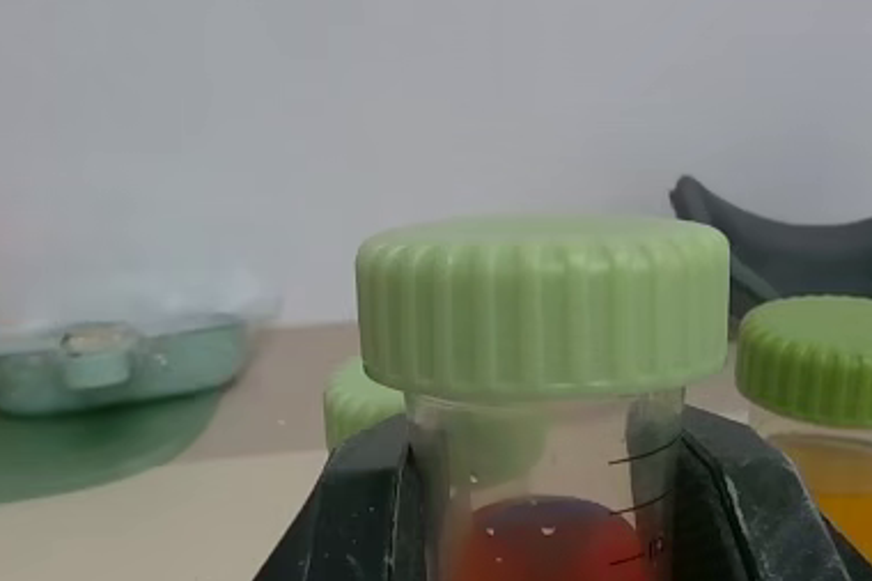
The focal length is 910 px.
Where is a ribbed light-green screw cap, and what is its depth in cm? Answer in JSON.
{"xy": [480, 308], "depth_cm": 7.1}
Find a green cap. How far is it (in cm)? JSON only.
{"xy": [836, 361], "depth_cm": 13.8}
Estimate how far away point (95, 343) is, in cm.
40.4
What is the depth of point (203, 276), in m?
0.548
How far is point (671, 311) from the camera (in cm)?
7.1
